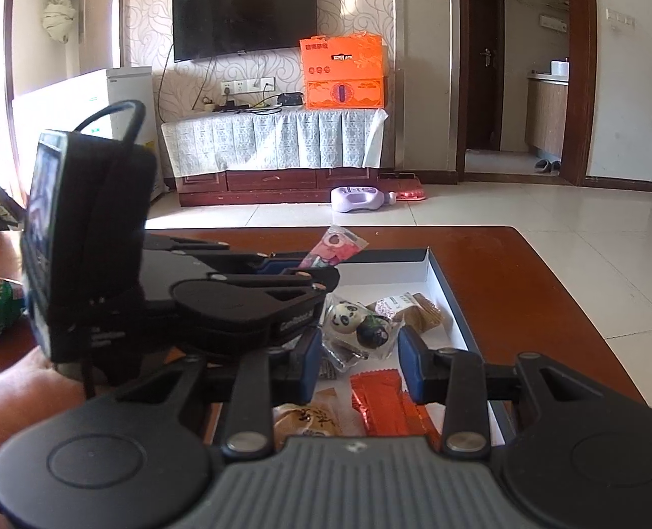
### At what distance from the camera does pixel (483, 350) appear?
0.31 m

### I need to know if pixel (569, 118) is closer than 1 m to the camera. Answer yes or no.
no

### Need the closer of pixel (125, 23) and pixel (218, 234) to the camera.
pixel (218, 234)

